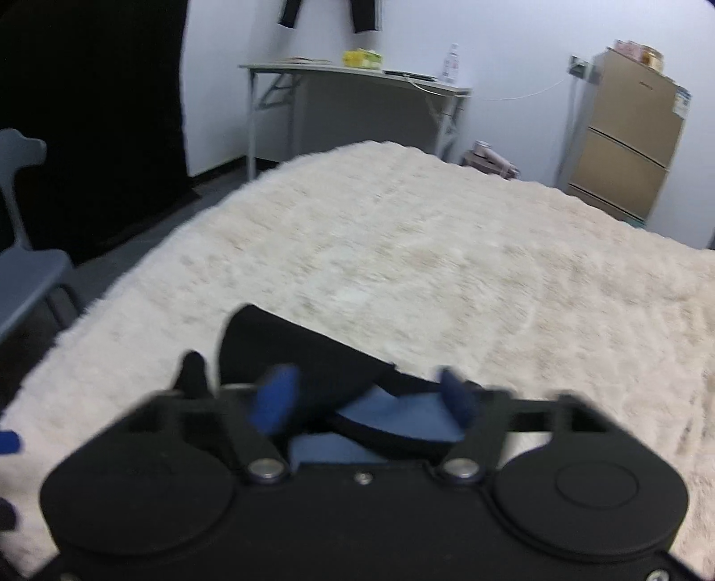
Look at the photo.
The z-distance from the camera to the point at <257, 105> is one thousand four hundred forty-five millimetres.
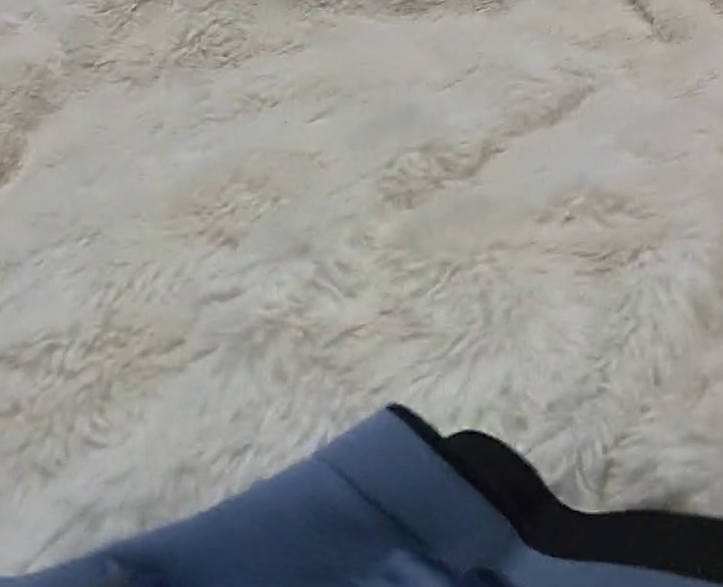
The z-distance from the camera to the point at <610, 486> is one hundred thirty-nine millimetres.
